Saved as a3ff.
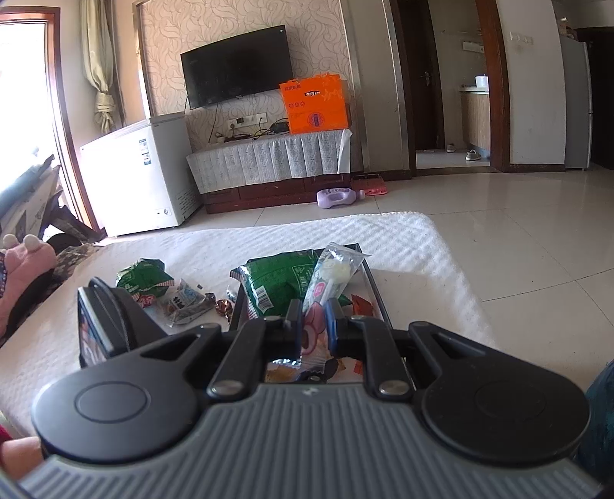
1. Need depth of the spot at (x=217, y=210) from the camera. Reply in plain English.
Somewhere near 2.21m.
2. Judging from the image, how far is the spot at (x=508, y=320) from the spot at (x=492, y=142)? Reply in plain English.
I get 2.20m.
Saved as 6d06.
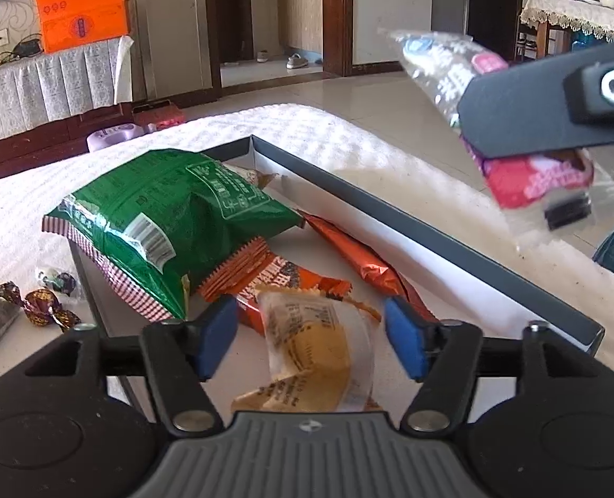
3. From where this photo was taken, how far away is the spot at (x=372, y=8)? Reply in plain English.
Around 2.43m.
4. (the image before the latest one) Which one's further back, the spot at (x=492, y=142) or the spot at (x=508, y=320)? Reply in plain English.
the spot at (x=492, y=142)
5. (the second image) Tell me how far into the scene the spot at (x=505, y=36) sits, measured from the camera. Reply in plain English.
It's 3.47m away.
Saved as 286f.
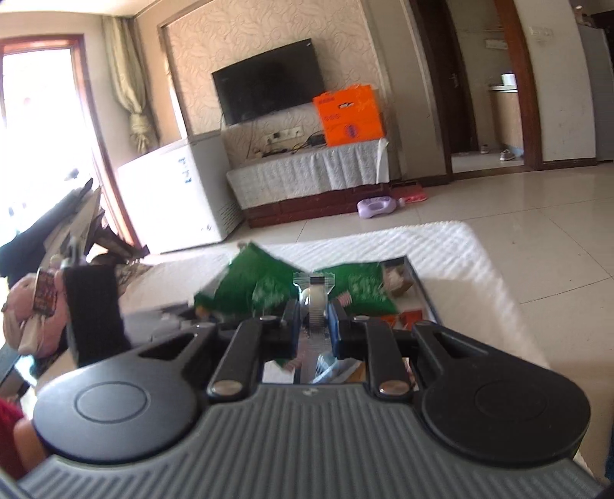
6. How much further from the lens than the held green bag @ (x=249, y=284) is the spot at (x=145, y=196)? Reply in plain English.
Roughly 1.94m.
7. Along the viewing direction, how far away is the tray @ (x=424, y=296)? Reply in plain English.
Around 0.36m.
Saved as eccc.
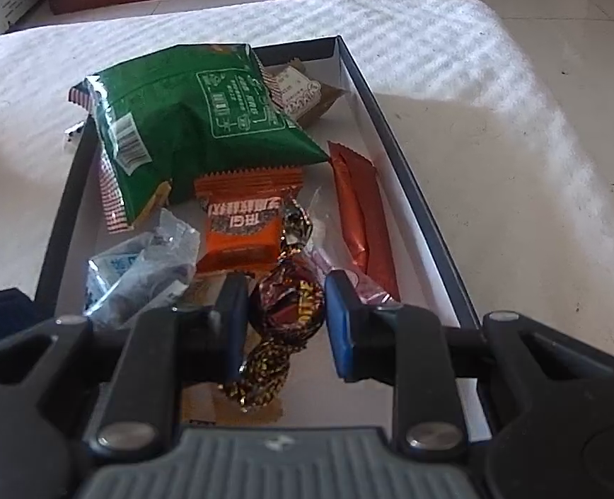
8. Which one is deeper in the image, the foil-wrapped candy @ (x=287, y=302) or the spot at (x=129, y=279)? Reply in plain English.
My answer is the spot at (x=129, y=279).
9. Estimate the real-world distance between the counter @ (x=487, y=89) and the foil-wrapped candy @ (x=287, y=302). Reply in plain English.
Around 0.30m, point to point.
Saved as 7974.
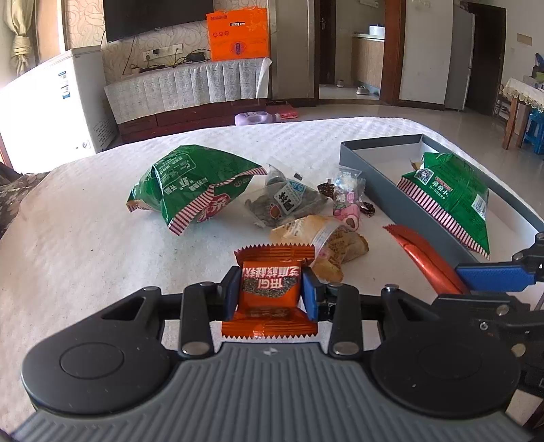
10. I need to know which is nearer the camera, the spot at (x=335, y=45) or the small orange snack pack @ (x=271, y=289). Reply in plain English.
The small orange snack pack @ (x=271, y=289), by the look of it.
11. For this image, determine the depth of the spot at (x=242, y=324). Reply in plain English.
Roughly 0.13m.
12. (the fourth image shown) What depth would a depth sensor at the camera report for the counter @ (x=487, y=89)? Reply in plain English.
About 0.36m from the camera.
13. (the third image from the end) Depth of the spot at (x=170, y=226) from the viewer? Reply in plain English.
The camera is 2.27m from the spot at (x=170, y=226).
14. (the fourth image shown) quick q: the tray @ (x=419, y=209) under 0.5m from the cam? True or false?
true
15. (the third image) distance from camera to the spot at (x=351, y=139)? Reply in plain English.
Close to 1.87m.
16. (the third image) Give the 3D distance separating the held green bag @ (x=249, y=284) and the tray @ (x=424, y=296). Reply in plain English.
Close to 0.24m.
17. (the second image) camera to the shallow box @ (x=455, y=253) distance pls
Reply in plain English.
About 0.21m from the camera.
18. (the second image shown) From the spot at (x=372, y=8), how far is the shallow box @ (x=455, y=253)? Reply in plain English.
2.83m
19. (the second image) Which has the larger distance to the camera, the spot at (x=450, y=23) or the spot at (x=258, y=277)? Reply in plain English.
That would be the spot at (x=450, y=23).
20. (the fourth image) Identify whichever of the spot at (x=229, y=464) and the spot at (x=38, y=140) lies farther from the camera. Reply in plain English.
It would be the spot at (x=38, y=140).
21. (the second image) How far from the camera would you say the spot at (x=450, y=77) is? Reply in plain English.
It's roughly 0.09m from the lens.
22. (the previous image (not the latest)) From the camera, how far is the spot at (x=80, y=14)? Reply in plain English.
Looks like 1.83m.
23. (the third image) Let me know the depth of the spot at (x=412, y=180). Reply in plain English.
Depth: 2.23m.
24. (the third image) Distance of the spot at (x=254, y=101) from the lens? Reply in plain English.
The camera is 2.18m from the spot at (x=254, y=101).
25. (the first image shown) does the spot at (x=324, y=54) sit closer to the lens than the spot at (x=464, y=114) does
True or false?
true
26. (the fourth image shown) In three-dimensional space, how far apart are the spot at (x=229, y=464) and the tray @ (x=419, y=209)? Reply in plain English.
I'd say 0.19m.
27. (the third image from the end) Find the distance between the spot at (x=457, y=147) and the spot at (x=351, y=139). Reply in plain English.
2.11m
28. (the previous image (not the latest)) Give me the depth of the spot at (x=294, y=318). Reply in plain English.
The spot at (x=294, y=318) sits about 0.13m away.
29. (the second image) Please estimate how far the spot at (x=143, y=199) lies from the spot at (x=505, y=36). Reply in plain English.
approx 4.58m
